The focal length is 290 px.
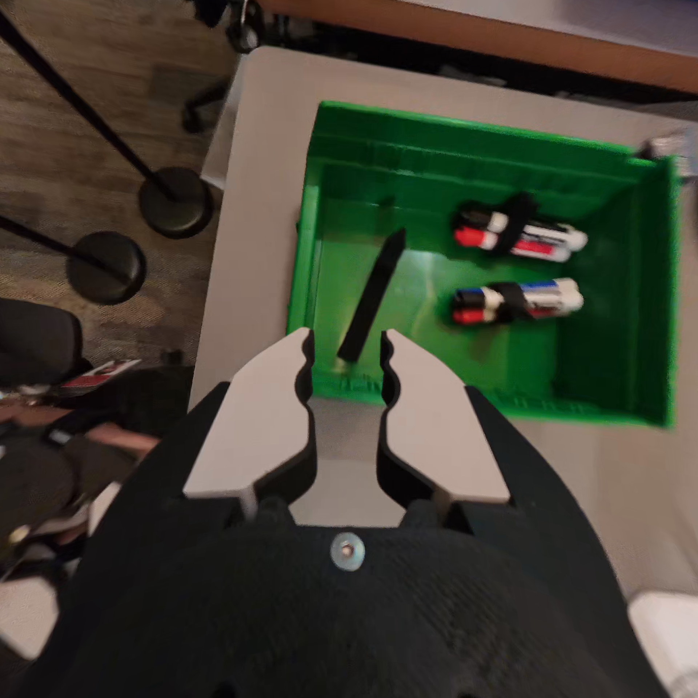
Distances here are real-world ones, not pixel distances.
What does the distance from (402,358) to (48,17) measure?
1842mm

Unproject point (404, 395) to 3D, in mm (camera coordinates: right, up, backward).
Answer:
(17, -14, -91)

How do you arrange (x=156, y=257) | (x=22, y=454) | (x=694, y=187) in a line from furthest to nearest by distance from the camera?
(x=156, y=257) → (x=694, y=187) → (x=22, y=454)

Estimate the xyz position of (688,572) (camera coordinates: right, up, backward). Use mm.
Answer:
(358, -235, -308)

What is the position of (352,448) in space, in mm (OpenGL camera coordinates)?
(4, -101, -299)

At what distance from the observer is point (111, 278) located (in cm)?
96.2

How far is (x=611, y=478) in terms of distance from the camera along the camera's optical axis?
1.021 feet

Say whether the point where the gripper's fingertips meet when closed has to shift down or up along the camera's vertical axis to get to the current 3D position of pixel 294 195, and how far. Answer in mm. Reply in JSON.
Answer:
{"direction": "up", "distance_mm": 158}

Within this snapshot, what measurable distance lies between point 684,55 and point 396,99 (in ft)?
0.98

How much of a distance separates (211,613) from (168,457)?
3.8 centimetres

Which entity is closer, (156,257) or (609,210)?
(609,210)

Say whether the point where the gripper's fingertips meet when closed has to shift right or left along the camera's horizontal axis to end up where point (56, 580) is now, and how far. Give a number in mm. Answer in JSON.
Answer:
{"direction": "left", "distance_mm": 161}

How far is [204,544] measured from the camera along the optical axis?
51 mm

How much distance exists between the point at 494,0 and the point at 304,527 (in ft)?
1.58

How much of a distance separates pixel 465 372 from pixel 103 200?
4.289ft

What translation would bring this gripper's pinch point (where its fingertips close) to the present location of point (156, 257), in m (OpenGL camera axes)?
(-0.663, 0.309, -0.862)

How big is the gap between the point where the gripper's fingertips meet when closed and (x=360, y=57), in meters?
0.40

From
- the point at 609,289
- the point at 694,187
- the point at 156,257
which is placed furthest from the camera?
the point at 156,257

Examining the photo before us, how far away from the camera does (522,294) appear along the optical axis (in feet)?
0.91

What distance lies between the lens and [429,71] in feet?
1.17

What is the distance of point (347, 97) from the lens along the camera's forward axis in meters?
0.33

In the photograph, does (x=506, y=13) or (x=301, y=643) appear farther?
(x=506, y=13)

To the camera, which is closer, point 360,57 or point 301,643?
point 301,643

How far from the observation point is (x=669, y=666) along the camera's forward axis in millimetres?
296

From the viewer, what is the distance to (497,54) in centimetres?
32.4

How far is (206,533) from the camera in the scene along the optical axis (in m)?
0.06

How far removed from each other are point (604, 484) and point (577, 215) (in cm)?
28.2
